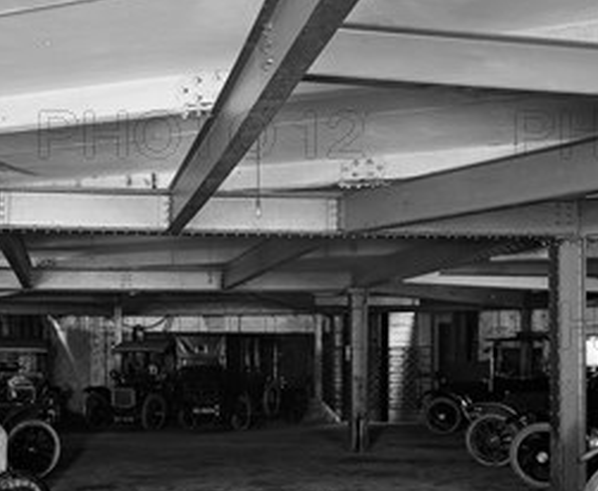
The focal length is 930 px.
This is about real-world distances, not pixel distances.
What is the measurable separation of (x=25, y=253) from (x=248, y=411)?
32.0 feet

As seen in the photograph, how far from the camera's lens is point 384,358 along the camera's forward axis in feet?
73.0

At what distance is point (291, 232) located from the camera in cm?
833

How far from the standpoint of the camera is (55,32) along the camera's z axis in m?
4.82

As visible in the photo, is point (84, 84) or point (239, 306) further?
point (239, 306)

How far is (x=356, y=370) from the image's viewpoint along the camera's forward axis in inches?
586

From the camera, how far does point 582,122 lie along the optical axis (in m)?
6.58

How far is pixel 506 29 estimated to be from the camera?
4.81 m

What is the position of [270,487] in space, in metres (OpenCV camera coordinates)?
(-0.34, 2.85, 10.75)

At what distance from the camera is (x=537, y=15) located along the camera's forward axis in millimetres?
4655

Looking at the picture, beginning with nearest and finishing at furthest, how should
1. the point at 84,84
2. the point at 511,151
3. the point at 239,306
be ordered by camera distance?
1. the point at 84,84
2. the point at 511,151
3. the point at 239,306

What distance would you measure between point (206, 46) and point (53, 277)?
29.2 feet

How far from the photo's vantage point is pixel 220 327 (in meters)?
25.3

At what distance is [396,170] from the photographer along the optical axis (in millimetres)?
7834

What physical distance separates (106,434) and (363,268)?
660 cm

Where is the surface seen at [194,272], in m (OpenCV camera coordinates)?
(-1.63, 0.44, 14.40)

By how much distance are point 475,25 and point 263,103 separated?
4.27 feet

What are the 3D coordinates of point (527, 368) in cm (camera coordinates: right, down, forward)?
(396, 215, 1612)

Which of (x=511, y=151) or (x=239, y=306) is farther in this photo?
(x=239, y=306)

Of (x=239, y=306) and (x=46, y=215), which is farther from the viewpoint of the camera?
(x=239, y=306)

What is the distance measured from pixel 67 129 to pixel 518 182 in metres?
3.32

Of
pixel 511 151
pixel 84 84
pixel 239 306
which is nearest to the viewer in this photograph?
pixel 84 84

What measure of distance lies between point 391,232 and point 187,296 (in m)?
10.4
